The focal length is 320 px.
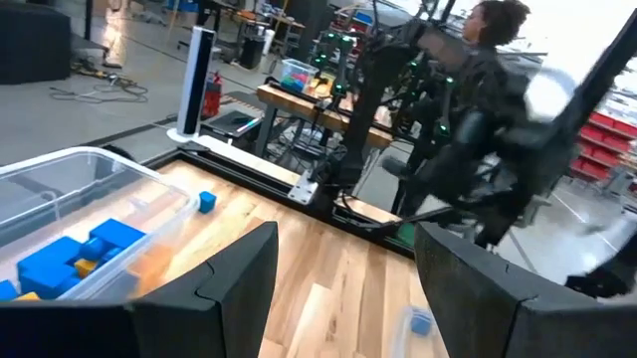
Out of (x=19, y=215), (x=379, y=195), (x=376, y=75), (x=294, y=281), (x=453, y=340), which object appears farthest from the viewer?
(x=379, y=195)

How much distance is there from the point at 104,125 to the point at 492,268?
3181 millimetres

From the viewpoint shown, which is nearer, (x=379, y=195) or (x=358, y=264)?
(x=358, y=264)

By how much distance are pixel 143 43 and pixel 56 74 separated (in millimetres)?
2501

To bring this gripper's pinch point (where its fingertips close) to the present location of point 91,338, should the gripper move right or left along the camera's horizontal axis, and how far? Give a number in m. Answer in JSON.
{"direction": "left", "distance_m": 0.036}

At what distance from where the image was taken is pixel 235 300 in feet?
0.218

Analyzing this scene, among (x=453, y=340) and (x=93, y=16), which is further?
(x=93, y=16)

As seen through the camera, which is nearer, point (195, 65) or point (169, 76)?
point (195, 65)

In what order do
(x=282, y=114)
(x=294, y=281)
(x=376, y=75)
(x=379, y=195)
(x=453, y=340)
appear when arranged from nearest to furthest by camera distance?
(x=453, y=340)
(x=294, y=281)
(x=376, y=75)
(x=282, y=114)
(x=379, y=195)

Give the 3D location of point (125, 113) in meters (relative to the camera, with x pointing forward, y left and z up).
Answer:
(2.946, 1.792, 0.627)

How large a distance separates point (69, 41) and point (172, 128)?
1218 millimetres

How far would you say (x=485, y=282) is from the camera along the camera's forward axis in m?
0.068

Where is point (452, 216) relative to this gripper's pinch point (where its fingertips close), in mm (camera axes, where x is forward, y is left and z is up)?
(322, -166, -27)

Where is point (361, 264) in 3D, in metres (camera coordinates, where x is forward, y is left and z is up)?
(0.670, -0.085, -0.171)

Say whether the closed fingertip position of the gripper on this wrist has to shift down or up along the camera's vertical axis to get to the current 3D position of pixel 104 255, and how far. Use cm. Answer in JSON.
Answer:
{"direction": "down", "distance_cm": 7.4}

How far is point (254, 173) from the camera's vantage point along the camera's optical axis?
0.823 meters

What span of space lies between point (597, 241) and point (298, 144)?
13.441 ft

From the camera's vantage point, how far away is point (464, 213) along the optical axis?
0.419 meters

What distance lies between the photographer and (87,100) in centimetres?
289.2

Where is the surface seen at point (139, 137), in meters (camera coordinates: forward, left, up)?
(2.657, 1.498, 0.367)

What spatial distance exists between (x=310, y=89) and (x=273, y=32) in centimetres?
376.2

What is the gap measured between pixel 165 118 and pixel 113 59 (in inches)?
70.24

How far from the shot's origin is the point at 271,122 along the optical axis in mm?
1864

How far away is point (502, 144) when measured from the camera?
401 mm

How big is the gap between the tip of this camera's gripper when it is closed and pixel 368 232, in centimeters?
66.0

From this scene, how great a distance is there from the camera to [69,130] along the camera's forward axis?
2381 mm

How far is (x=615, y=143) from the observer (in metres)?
4.256
